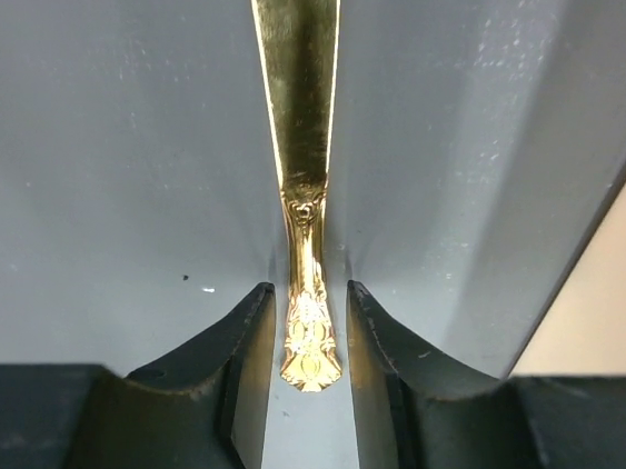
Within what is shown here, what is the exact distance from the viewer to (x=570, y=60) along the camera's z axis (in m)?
0.10

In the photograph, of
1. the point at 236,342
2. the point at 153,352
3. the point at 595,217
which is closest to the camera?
the point at 236,342

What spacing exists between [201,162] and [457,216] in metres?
0.08

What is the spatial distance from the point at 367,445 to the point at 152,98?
96 mm

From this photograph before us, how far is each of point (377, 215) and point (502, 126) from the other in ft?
0.14

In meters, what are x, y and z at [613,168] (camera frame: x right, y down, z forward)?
(0.085, -0.019, 0.123)

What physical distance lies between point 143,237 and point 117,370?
0.283 ft

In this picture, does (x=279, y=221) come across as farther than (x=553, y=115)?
Yes

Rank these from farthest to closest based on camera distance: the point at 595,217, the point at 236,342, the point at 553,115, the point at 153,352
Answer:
the point at 153,352 > the point at 595,217 > the point at 553,115 > the point at 236,342

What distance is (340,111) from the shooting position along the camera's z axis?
0.11 metres

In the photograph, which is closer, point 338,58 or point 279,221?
point 338,58

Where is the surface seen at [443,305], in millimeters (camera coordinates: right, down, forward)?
(48, 26, 161)

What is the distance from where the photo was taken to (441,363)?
79mm

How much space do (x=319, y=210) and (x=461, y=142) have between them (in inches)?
1.73

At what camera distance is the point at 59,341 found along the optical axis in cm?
17.9

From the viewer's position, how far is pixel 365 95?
0.360 feet

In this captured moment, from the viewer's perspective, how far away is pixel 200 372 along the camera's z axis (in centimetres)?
7.4

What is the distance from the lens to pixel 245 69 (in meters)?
0.11

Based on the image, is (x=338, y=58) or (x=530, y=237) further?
(x=530, y=237)

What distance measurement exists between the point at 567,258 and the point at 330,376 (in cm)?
9.9

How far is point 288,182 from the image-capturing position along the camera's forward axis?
0.408 ft

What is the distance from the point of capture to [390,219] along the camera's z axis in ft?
0.45

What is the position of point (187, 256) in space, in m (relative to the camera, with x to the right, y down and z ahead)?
(-0.043, 0.007, 0.147)
